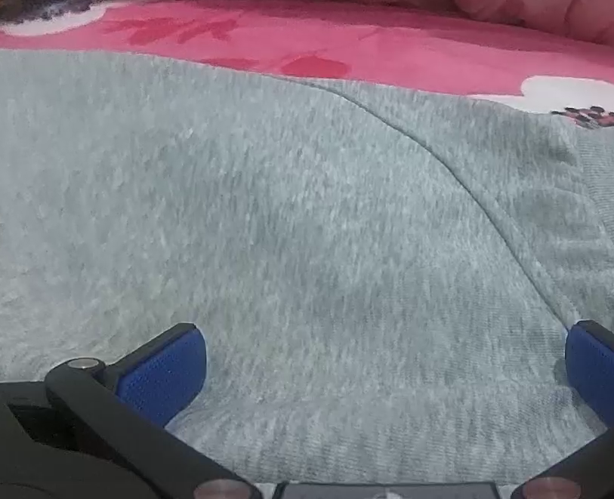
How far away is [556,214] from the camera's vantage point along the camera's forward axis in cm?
18.8

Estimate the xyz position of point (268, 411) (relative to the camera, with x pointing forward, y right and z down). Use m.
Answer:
(0.130, -0.010, 0.038)

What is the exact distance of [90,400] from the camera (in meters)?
0.079

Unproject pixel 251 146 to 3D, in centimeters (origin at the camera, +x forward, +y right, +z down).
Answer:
(21.6, -2.2, -3.9)

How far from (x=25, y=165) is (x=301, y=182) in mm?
123

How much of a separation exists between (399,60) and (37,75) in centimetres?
27.1

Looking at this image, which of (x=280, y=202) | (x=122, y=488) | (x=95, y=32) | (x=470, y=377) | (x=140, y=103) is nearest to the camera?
(x=122, y=488)

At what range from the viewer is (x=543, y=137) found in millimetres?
215

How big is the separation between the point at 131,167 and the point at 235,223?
5.4 cm

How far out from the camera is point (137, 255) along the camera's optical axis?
0.622ft

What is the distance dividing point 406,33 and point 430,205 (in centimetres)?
32.2

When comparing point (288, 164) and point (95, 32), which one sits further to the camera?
point (95, 32)

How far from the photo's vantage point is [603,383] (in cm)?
10.7

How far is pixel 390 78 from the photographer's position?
38.8cm

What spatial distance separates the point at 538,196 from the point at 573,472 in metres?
0.158

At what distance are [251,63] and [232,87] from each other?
156 millimetres

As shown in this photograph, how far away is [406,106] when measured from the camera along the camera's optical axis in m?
0.251

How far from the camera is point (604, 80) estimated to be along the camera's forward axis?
40.8cm

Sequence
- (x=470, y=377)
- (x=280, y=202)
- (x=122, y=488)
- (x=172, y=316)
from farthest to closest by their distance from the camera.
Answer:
(x=280, y=202) > (x=172, y=316) > (x=470, y=377) > (x=122, y=488)

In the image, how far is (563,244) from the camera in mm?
177

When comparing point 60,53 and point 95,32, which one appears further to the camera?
point 95,32

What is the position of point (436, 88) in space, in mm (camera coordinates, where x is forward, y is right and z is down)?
(374, 89, -111)
